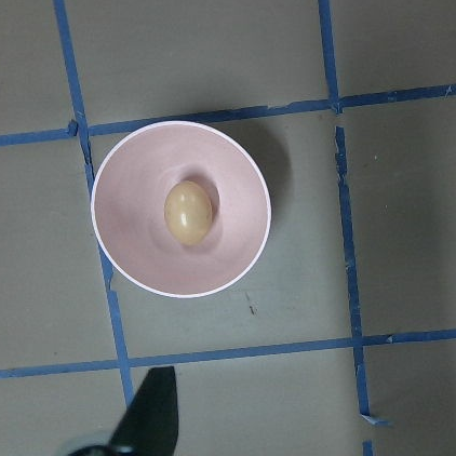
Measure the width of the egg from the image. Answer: 42 millimeters.
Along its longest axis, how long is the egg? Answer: 59 millimeters.
